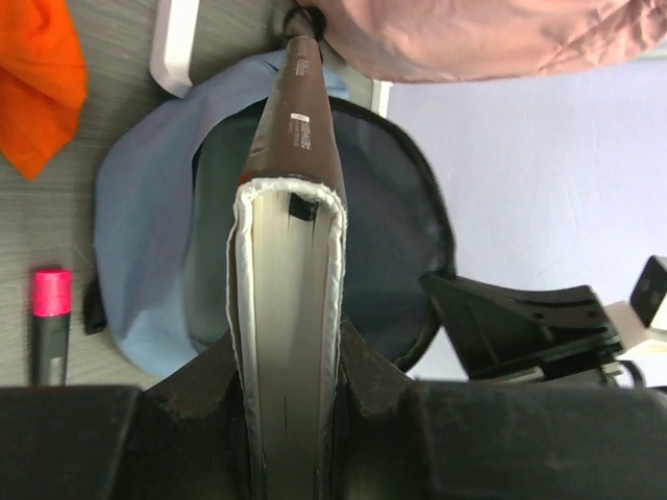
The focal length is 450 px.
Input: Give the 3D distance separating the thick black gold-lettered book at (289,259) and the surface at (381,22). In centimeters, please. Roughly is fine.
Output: About 49 cm, straight-line.
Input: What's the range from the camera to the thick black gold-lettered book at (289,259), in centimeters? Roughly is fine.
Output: 8 cm or so.
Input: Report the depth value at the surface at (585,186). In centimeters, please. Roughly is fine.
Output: Looks like 79 cm.
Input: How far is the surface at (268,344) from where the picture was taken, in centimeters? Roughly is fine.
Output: Somewhere near 8 cm.
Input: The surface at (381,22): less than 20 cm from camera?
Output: Nope
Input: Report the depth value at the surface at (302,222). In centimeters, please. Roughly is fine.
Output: 8 cm from the camera.
